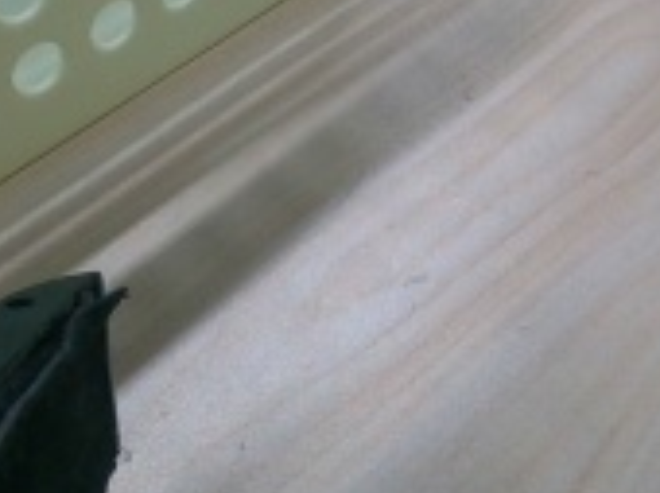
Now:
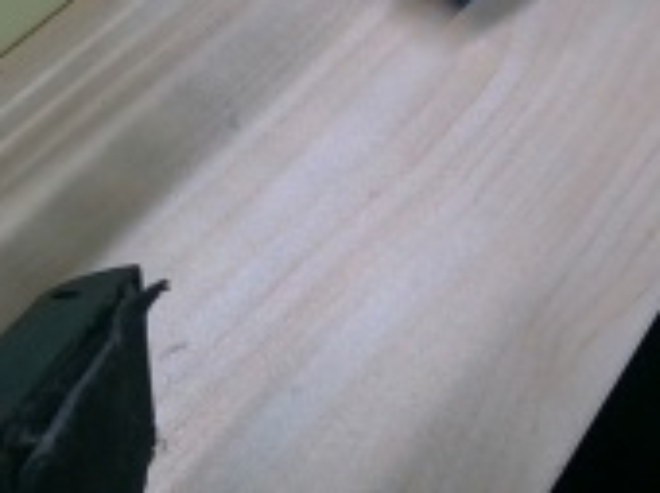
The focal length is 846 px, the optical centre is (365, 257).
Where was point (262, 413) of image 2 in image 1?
[492, 344]
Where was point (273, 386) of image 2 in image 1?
[503, 323]
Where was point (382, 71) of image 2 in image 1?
[598, 68]
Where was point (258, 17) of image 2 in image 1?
[488, 7]
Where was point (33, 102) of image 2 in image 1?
[293, 54]
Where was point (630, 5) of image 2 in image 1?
out of view
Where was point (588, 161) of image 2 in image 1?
out of view
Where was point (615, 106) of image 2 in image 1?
out of view
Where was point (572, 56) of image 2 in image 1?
out of view
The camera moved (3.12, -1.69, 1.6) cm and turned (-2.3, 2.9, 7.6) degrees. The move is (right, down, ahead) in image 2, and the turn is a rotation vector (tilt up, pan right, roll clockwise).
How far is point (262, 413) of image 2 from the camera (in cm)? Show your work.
Match in image 1: (492, 344)
Lens distortion: small
Without the rotation = (492, 344) rotated by (2.3, -2.9, -7.6) degrees = (456, 295)
Disparity in x = 456 − 262 = 194 px
Pixels from centre = 456 − 365 = 91 px
Depth = (focal length × move right − pixels from centre × move ahead) / disparity = (846 × 3.12 − 91 × 1.6) / 194 = (2639.52 − 145.6) / 194 = 2493.92 / 194 = 12.9 cm
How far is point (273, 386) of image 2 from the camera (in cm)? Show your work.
Match in image 1: (503, 323)
Lens distortion: small
Without the rotation = (503, 323) rotated by (2.3, -2.9, -7.6) degrees = (464, 273)
Disparity in x = 464 − 273 = 191 px
Pixels from centre = 464 − 365 = 99 px
Depth = (focal length × move right − pixels from centre × move ahead) / disparity = (846 × 3.12 − 99 × 1.6) / 191 = (2639.52 − 158.4) / 191 = 2481.12 / 191 = 13.0 cm
